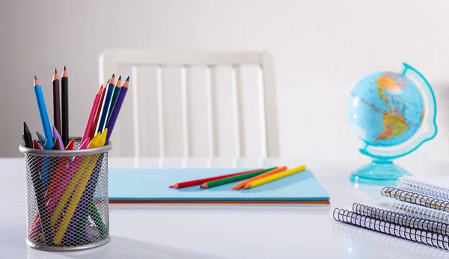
Prompt: What is the maximum extent of the blue globe stand seen at <388, 154>? (in cm) Number only.
Response: 16.0

Prompt: How much does the blue notebook seen at <219, 194> measure along its longest side? (in cm) Number only.
Response: 28.0

Prompt: The desk globe less wide than 20 cm? Yes or no?
Response: yes

Prompt: How much does the yellow pencil seen at <80, 188> measure along its longest side? (in cm) Number only.
Response: 12.3

Prompt: What's the distance to the yellow pencil seen at <80, 188> from the camera position? (in cm) Number only.
Response: 88.4

Prompt: Give your best guess for how wide the colored pencil seen at <46, 132> is. (in cm) Number only.
Response: 0.6

Prompt: How wide is the metal pencil cup from the gripper's point of view? (in cm) Number only.
Response: 8.1

Prompt: I'm trying to figure out if the blue globe stand seen at <388, 154> or the metal pencil cup is closer to the camera. Which?
Response: metal pencil cup

